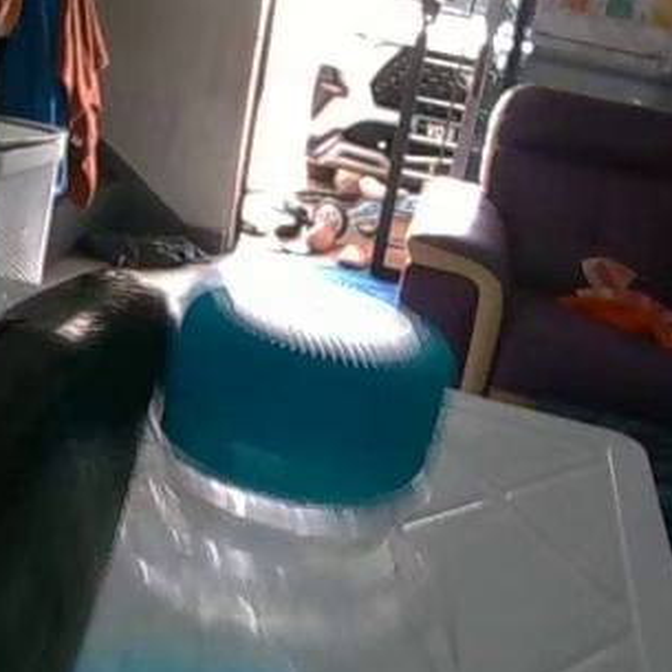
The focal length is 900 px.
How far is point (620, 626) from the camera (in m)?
0.400
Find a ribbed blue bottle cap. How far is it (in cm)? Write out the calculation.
Position in the image: (307, 384)
Edge pixels: (172, 347), (432, 433)
Size in pixels = sqrt((432 - 172)**2 + (433 - 347)**2) = 274 px
Actual size ~ 3.1 cm
Depth = focal length * actual size / size in pixels = 900 * 3.1 / 274 = 10.2 cm
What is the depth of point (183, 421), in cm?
9.7
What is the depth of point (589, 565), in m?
0.444
